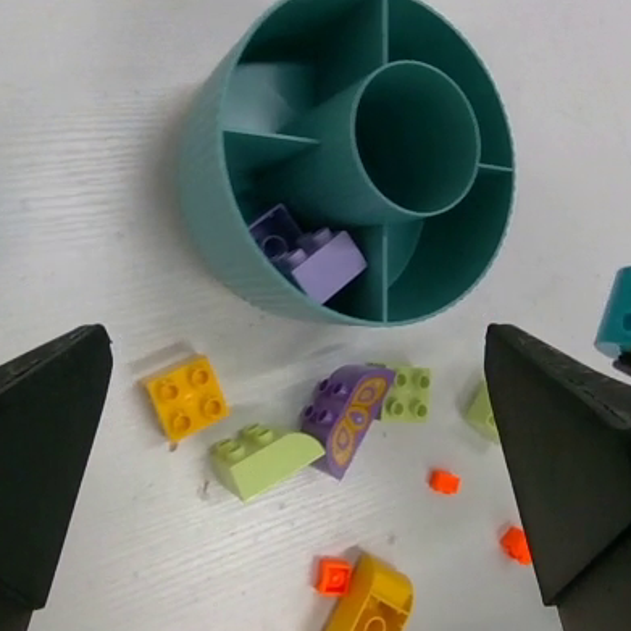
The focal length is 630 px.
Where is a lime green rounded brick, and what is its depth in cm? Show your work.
Position in the image: (260, 455)
Endpoints: (220, 479), (303, 432)
Span in pixels = sqrt((303 - 220)^2 + (479 - 432)^2) = 95 px
True span ≈ 4.6 cm
Distance = focal length * true span / span in pixels = 630 * 4.6 / 95 = 30.5 cm
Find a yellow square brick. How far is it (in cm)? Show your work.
Position in the image: (189, 402)
Endpoints: (172, 366), (201, 428)
Span in pixels = sqrt((201 - 172)^2 + (428 - 366)^2) = 68 px
True span ≈ 3.3 cm
Distance = focal length * true span / span in pixels = 630 * 3.3 / 68 = 30.6 cm
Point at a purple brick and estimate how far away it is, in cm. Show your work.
Position in the image: (342, 407)
Endpoints: (313, 396), (368, 427)
Span in pixels = sqrt((368 - 313)^2 + (427 - 396)^2) = 63 px
True span ≈ 3.5 cm
Distance = focal length * true span / span in pixels = 630 * 3.5 / 63 = 35.0 cm
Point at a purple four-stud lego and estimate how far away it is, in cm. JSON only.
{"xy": [321, 260], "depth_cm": 26.5}
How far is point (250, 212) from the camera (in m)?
0.314
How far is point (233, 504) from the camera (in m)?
0.326
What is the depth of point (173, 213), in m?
0.322
